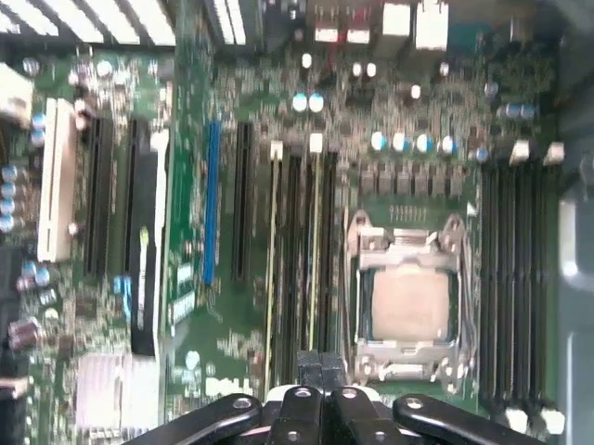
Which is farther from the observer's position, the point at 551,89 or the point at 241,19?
the point at 551,89

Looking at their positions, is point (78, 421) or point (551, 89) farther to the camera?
point (551, 89)

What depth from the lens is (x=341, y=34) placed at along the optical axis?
205 mm

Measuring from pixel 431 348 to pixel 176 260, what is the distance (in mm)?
148

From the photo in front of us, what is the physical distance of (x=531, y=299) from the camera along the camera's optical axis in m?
0.21

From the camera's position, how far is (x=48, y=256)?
0.19 m

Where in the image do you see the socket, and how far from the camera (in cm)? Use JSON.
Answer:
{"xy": [407, 297], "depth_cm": 20.7}

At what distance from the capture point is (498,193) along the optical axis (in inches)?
8.58

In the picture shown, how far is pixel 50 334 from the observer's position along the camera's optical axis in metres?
0.21

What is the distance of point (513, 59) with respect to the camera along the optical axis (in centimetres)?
22.3

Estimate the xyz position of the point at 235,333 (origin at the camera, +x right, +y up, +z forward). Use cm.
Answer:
(-3.4, -6.0, 21.0)

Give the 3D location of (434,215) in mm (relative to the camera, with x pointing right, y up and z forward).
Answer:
(82, 7, 217)

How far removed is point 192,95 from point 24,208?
0.13 metres

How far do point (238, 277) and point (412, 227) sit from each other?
0.10 meters

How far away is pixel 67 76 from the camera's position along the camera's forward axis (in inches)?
8.37

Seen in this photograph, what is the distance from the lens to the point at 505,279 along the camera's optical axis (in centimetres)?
21.2

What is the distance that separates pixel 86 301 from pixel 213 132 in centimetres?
12.0
